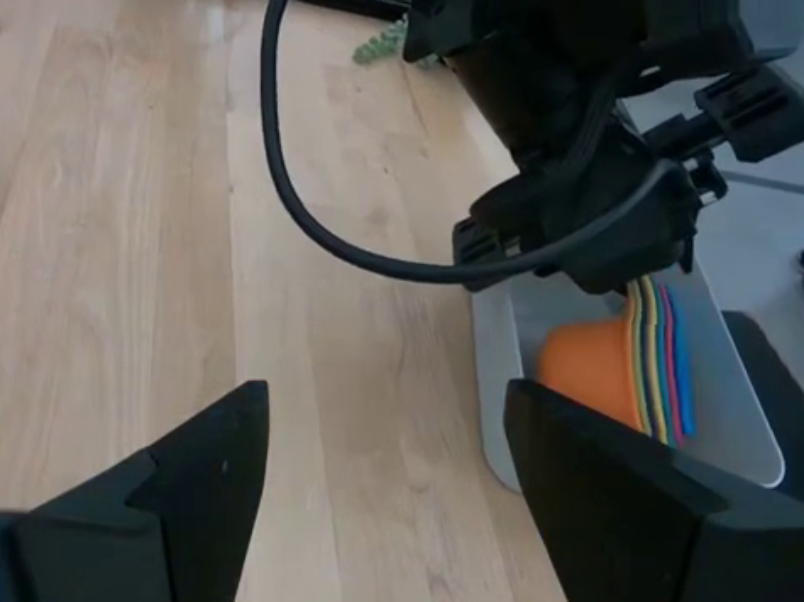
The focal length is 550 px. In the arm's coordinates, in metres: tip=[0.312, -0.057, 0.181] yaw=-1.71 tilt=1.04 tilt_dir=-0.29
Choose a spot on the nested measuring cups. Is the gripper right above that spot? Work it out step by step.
Nested measuring cups: pixel (637, 376)
Where the gripper would land: (249, 590)
Offset right in the picture ≈ 0.198 m
Offset up in the picture ≈ 0.107 m
Picture right, in the arm's axes = (cos(yaw), sin(yaw)) = (cos(-1.71), sin(-1.71)) = (-0.139, -0.990)
Picture up, in the arm's axes = (-sin(yaw), cos(yaw)) = (0.990, -0.139)
Move = offset right × picture right + offset up × picture up = 0.198 × (-0.139, -0.990) + 0.107 × (0.990, -0.139) = (0.078, -0.211) m
New position = tip + move = (0.312, -0.057) + (0.078, -0.211) = (0.390, -0.268) m
Length of the move = √(0.078² + (-0.211)²) = 0.225 m
Lined up (within 0.02 m)? 0.225 ≥ 0.02, so no
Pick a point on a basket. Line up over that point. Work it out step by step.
Basket: pixel (737, 421)
Where the gripper would land: (249, 590)
Offset right in the picture ≈ 0.264 m
Offset up in the picture ≈ 0.089 m
Picture right, in the arm's axes = (cos(yaw), sin(yaw)) = (cos(-1.71), sin(-1.71)) = (-0.139, -0.990)
Picture up, in the arm's axes = (-sin(yaw), cos(yaw)) = (0.990, -0.139)
Move = offset right × picture right + offset up × picture up = 0.264 × (-0.139, -0.990) + 0.089 × (0.990, -0.139) = (0.051, -0.274) m
New position = tip + move = (0.312, -0.057) + (0.051, -0.274) = (0.363, -0.331) m
Length of the move = √(0.051² + (-0.274)²) = 0.279 m
Lined up already (within 0.02 m)? 0.279 ≥ 0.02, so no
